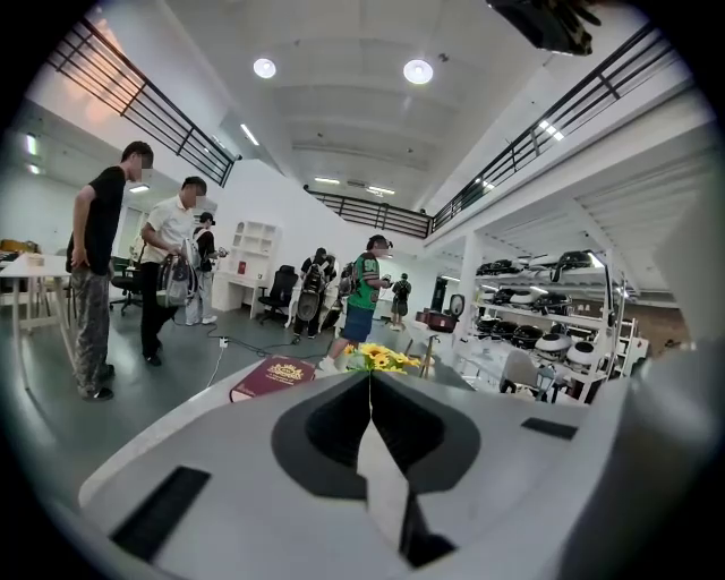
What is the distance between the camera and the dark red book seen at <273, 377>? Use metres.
0.38

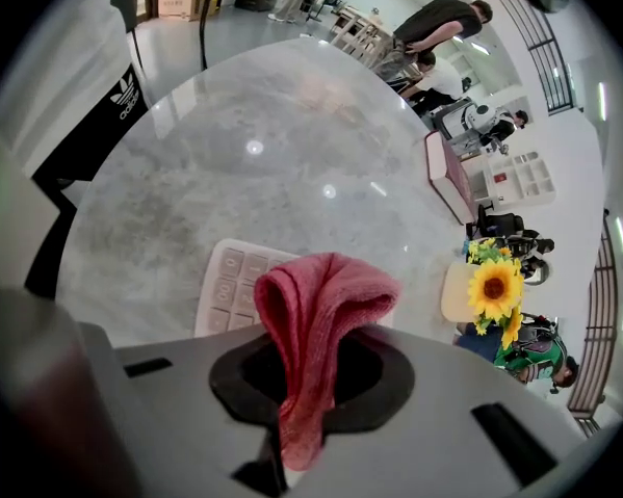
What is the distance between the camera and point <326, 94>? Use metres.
0.17

